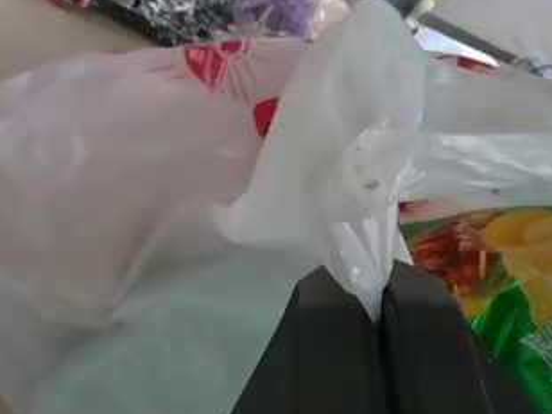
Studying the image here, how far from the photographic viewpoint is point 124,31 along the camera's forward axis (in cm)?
41.1

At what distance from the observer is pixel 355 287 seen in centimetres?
8.0

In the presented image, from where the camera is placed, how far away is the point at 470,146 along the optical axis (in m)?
0.120

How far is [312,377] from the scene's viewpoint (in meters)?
0.068

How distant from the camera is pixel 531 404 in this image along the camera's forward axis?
0.066 m

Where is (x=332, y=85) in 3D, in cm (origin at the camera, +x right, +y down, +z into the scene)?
(0.8, -1.8, 10.4)

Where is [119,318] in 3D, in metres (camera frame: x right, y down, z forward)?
(-0.033, 0.023, 0.149)

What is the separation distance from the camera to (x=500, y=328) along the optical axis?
13.7cm

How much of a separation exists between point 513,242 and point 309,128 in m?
0.063

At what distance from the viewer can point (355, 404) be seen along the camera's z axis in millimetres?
65

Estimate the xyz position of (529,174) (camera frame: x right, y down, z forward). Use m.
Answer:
(0.047, -0.006, 0.130)

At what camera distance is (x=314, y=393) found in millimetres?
66

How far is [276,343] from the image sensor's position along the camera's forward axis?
7.4cm

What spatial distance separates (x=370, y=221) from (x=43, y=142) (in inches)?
4.64
